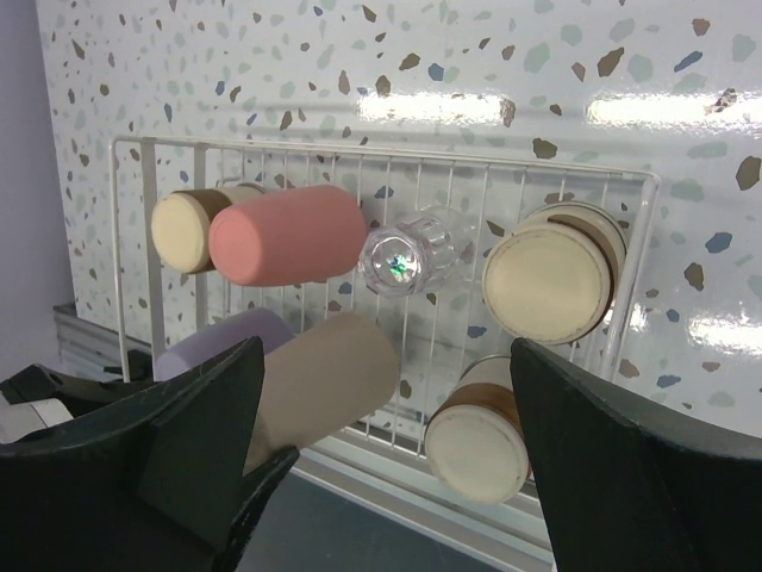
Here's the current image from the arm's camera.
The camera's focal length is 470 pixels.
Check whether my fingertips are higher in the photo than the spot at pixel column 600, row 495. Yes
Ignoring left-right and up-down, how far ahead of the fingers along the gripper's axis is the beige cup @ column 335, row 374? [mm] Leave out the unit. 81
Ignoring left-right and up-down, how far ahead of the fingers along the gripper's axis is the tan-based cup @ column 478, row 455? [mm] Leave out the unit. 22
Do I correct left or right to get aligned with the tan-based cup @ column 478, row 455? right
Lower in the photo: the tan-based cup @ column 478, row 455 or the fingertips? The tan-based cup @ column 478, row 455
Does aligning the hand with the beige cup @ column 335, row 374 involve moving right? No
